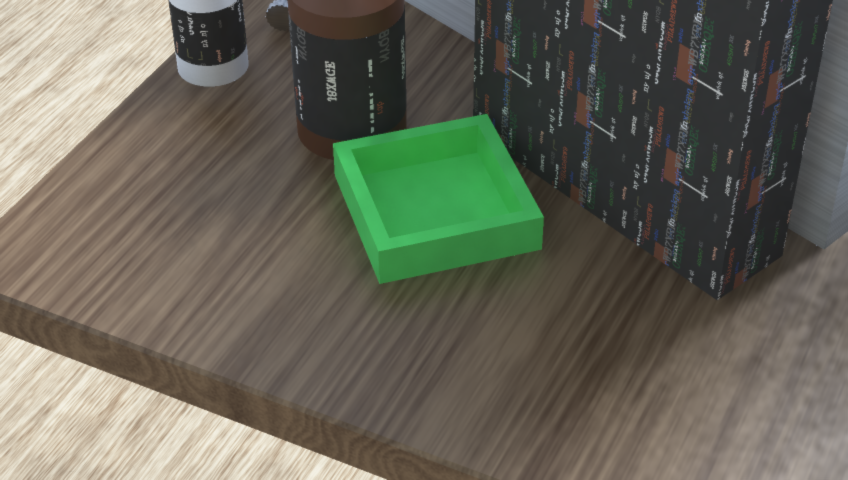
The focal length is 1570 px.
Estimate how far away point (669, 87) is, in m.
0.750
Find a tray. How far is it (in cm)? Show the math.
Position in the image: (436, 198)
Endpoints: (351, 214), (522, 178)
Apparent span = √((522 - 351)² + (214 - 178)²) = 175 px
Real span ≈ 9.3 cm
Depth = focal length · real span / apparent span = 1570 · 9.3 / 175 = 83.4 cm
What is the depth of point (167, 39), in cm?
258.3
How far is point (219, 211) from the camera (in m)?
0.850
